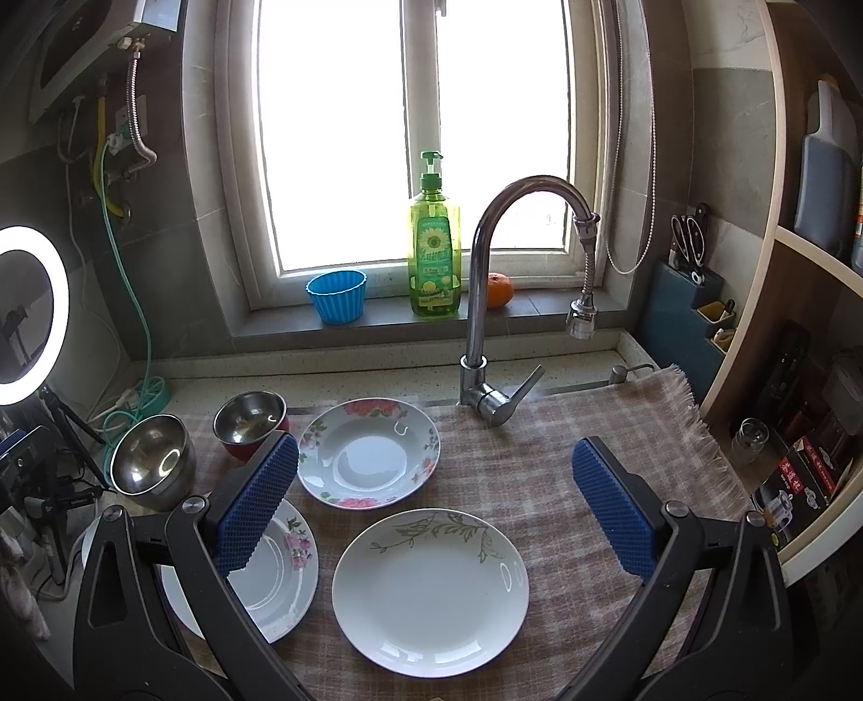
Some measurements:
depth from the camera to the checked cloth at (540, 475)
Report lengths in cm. 37
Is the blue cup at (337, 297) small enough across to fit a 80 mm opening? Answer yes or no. No
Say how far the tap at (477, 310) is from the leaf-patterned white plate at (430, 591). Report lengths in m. 0.32
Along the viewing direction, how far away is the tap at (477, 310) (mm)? 402
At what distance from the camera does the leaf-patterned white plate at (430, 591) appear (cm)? 26
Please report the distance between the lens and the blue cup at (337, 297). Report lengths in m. 0.55
